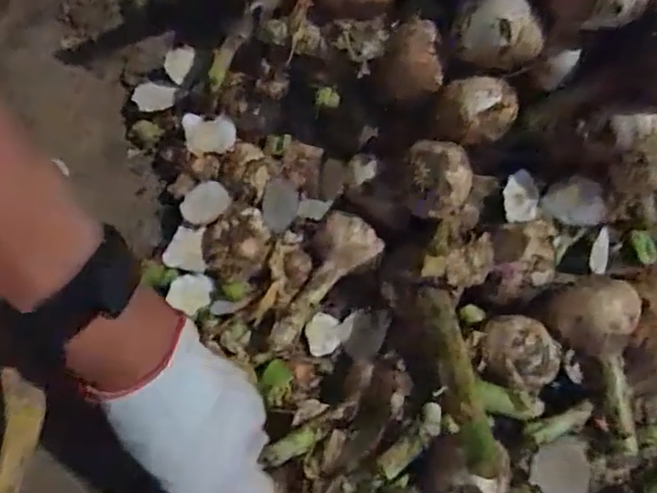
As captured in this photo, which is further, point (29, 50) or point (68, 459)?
point (29, 50)

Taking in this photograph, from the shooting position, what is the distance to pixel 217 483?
336mm

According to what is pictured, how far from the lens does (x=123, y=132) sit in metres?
0.496

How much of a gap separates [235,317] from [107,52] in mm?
261

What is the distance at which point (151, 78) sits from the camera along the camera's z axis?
49.8cm

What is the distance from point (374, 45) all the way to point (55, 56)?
299 mm

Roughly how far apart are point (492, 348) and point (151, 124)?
305mm

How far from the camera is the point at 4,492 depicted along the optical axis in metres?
0.329

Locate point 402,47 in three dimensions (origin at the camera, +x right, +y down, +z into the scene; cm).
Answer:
(4.6, -12.3, 38.2)

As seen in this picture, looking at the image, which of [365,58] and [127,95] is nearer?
[365,58]

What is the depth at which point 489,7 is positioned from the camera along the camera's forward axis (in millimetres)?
348

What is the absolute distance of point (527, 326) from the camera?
395 mm

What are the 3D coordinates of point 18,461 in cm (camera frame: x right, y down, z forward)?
(-16.9, 11.7, 33.6)

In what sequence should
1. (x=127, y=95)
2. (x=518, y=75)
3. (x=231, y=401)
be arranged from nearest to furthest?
(x=231, y=401) → (x=518, y=75) → (x=127, y=95)

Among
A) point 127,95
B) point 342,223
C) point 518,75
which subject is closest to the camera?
point 518,75

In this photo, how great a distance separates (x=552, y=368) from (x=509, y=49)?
0.644 ft

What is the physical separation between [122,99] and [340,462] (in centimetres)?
33.1

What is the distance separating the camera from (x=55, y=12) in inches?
21.01

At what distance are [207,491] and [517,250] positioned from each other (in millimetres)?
237

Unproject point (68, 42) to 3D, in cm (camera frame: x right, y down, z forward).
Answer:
(-22.1, -17.3, 52.4)

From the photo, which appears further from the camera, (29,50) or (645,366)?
(29,50)

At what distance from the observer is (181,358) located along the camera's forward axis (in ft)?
1.102

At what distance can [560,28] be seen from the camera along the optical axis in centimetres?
35.3
